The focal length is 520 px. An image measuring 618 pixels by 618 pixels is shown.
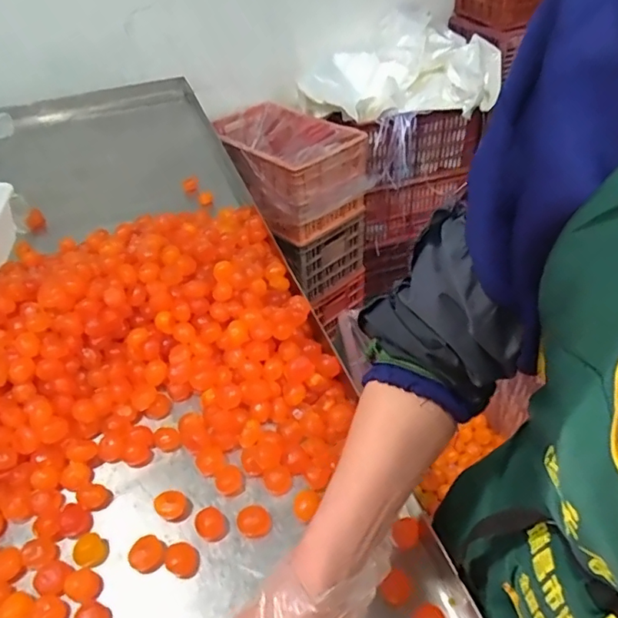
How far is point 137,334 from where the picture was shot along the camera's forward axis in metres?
0.654

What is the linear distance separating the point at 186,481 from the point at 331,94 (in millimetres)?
1295

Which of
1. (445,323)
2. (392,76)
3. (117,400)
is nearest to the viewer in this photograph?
(445,323)

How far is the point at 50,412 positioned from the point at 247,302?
0.889 feet

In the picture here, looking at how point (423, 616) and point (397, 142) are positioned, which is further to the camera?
point (397, 142)

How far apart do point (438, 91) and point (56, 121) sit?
1121mm

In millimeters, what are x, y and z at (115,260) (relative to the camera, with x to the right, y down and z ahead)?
(-268, -67, 715)

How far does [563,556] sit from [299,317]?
410 millimetres

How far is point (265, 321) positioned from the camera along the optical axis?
2.195 feet

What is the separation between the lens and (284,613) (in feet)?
1.105

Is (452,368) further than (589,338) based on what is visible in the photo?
Yes

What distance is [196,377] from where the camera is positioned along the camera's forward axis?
24.87 inches

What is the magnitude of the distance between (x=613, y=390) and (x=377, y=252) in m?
1.713

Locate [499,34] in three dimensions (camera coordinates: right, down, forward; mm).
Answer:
(581, -840, 1576)

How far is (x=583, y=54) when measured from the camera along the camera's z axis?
0.226 m

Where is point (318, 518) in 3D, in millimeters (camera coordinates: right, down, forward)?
(7, 155, 382)

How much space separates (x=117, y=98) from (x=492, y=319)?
4.397 ft

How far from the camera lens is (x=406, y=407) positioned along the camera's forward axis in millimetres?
403

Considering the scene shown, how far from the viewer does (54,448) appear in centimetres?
58.4

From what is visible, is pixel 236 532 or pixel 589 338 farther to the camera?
pixel 236 532

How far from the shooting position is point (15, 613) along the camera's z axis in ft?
1.526

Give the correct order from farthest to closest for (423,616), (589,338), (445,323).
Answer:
(423,616)
(445,323)
(589,338)

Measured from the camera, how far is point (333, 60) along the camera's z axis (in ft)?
5.223
